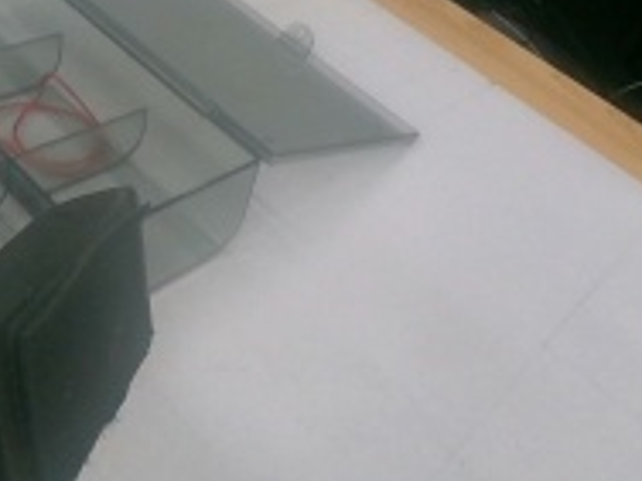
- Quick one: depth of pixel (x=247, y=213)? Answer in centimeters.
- 31.1 cm.
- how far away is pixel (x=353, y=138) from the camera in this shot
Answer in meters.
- 0.362 m.
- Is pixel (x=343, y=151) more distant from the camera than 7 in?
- Yes.
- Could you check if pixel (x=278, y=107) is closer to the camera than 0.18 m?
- No.
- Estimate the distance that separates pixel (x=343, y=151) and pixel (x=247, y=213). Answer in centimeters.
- 6.4 cm.
